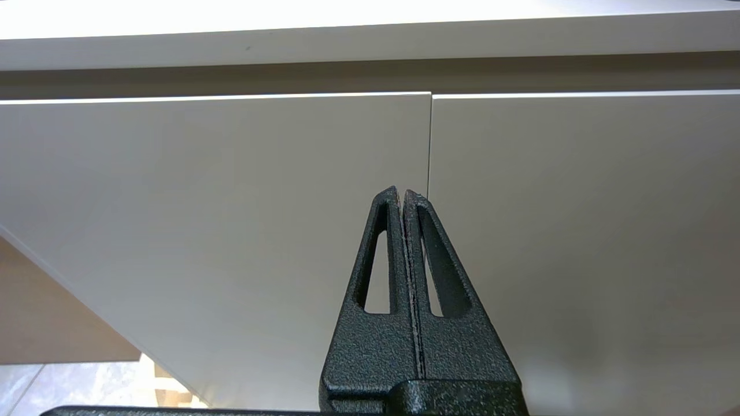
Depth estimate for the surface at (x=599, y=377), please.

approximately 55.6 cm

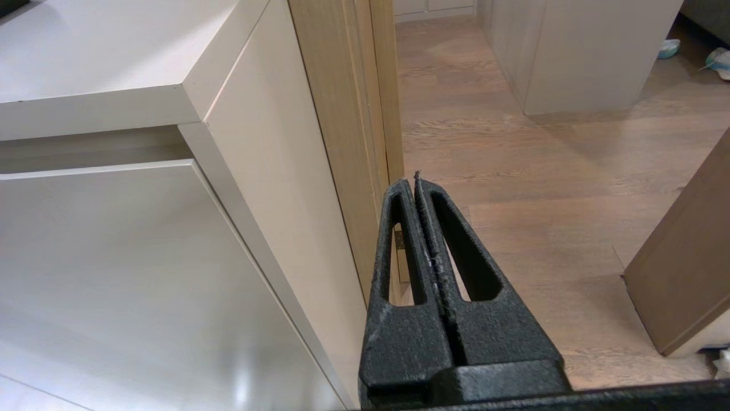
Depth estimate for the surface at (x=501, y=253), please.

approximately 105.7 cm

